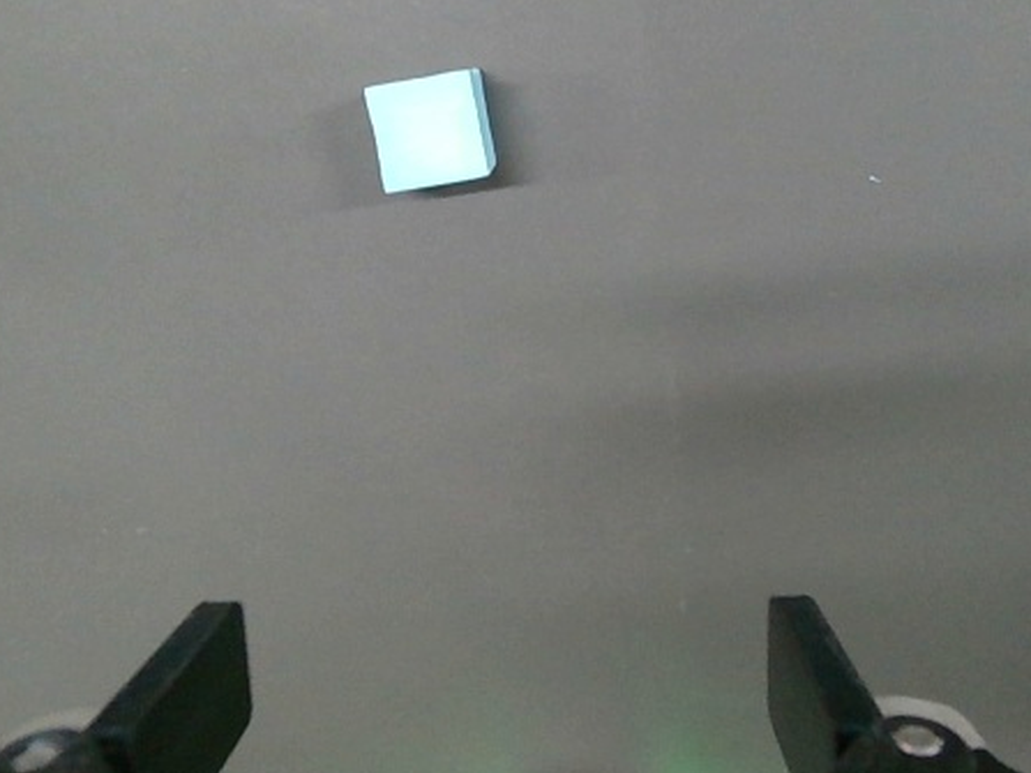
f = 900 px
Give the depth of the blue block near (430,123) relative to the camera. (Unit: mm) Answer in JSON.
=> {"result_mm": 495}
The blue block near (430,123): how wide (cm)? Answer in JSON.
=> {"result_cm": 6.3}
